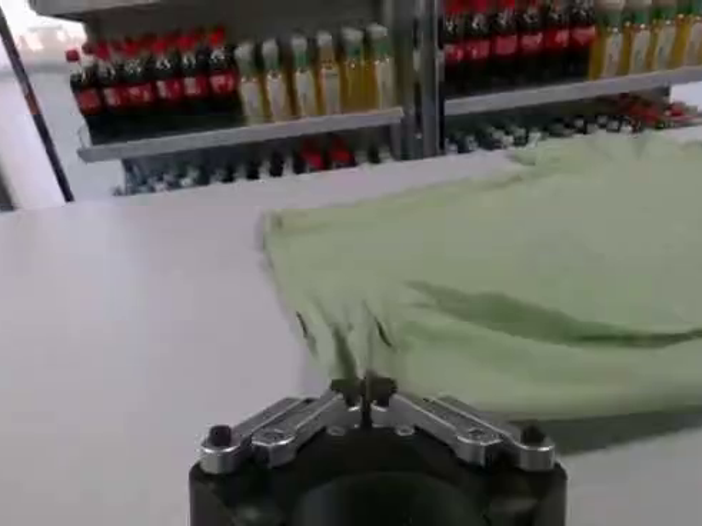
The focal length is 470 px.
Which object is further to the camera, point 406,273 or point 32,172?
point 32,172

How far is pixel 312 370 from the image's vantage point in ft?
0.980

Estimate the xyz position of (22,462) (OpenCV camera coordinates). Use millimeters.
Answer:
(-182, 110, 250)

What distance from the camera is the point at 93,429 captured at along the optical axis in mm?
267

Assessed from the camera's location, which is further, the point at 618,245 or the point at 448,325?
the point at 618,245

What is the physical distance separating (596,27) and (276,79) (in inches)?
34.66

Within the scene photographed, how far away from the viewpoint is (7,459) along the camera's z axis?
252mm

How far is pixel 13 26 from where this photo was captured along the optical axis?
5.103 feet

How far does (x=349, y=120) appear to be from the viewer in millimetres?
1290

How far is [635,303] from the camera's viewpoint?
334 mm

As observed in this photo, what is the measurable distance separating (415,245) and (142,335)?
9.45 inches

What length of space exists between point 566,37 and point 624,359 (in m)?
1.276

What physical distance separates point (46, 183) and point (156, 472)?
2063 mm

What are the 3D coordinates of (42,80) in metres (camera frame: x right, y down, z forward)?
(-1.097, -0.647, 1.627)

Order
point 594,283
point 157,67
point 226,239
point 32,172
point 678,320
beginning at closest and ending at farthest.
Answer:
1. point 678,320
2. point 594,283
3. point 226,239
4. point 157,67
5. point 32,172

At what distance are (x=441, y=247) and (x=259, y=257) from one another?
0.543ft

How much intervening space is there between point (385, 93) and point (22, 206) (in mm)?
1622

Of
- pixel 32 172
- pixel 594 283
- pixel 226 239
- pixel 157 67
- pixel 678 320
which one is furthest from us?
pixel 32 172

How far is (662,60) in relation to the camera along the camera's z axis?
4.434 feet

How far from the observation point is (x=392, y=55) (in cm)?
126.4

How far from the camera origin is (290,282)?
386 mm

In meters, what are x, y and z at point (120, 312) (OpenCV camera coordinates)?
(-0.187, 0.040, 0.374)

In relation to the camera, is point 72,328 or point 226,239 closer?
point 72,328
